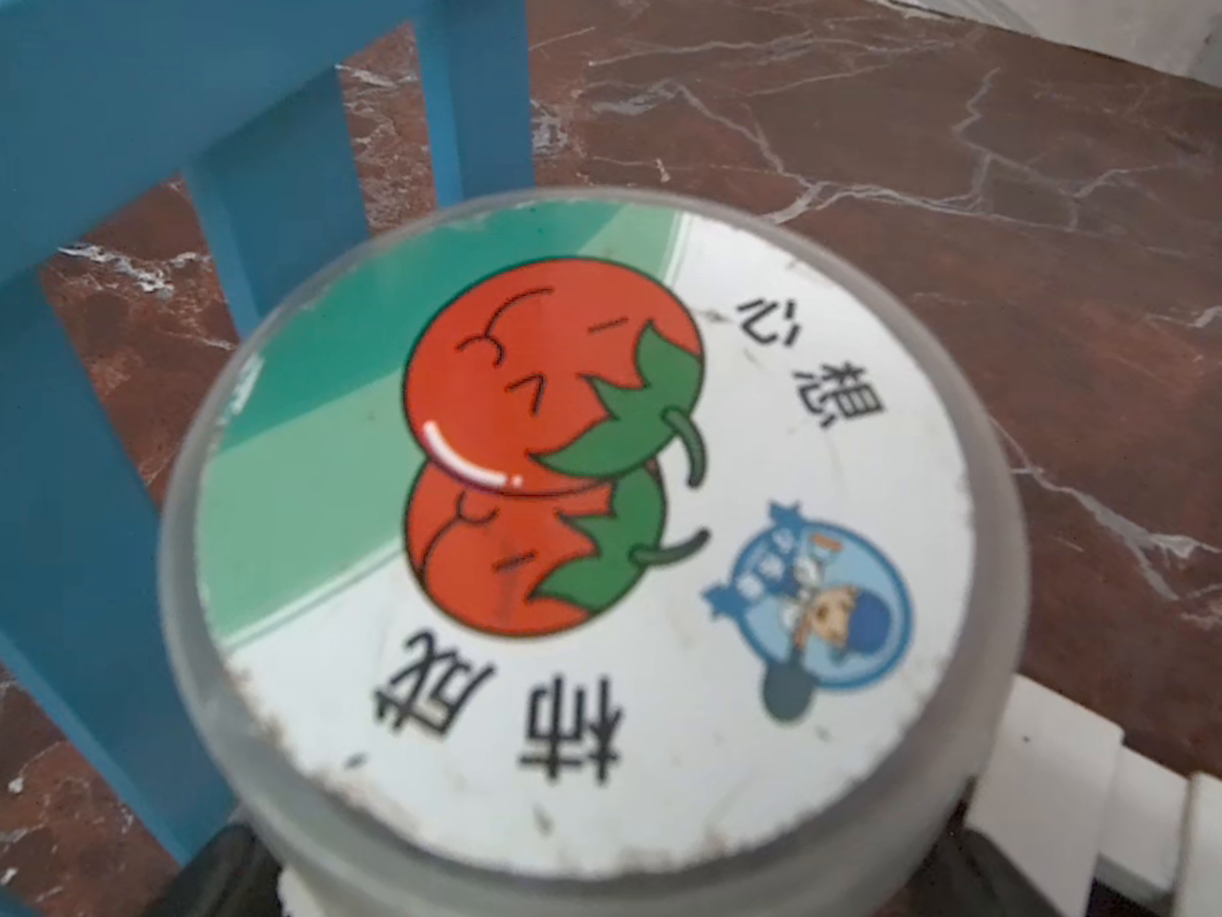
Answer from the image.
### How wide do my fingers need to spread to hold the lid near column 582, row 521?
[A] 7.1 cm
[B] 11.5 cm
A

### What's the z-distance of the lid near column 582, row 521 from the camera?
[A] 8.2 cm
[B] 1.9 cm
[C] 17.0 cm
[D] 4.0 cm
A

